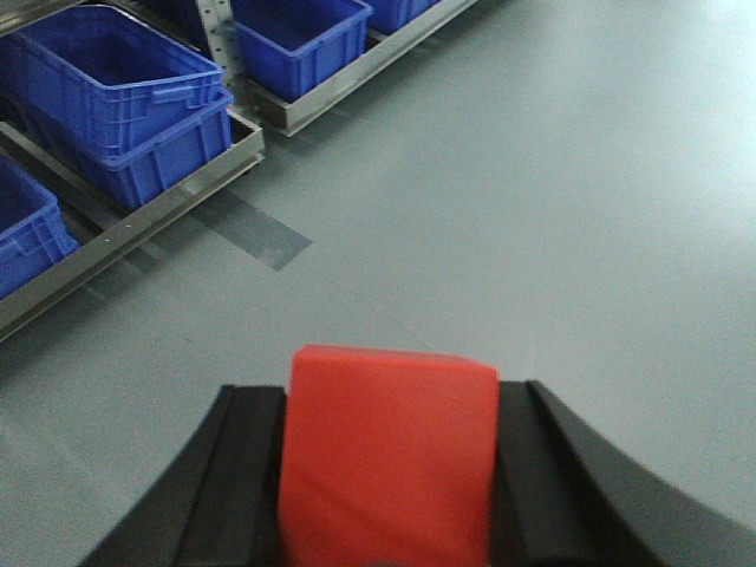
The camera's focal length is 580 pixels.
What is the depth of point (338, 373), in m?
0.104
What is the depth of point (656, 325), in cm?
129.1
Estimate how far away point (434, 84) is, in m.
2.050
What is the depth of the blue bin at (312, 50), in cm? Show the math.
Real size ≈ 36.0 cm
Endpoints: (242, 50), (364, 50)
Size in the image = 364 - 242 = 122 px
Distance from the camera = focal length × real size / size in the image = 580 × 36.0 / 122 = 171.1 cm
